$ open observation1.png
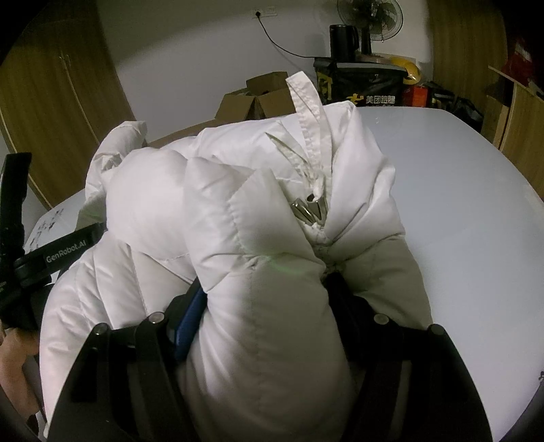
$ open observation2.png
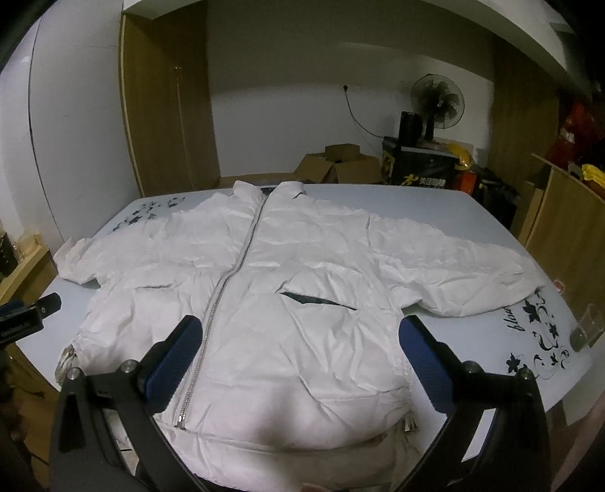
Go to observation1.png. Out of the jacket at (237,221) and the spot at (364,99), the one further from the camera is the spot at (364,99).
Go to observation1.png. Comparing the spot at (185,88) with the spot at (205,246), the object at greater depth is the spot at (185,88).
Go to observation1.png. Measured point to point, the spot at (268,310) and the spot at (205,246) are three centimetres apart.
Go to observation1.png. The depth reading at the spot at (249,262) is eight centimetres.
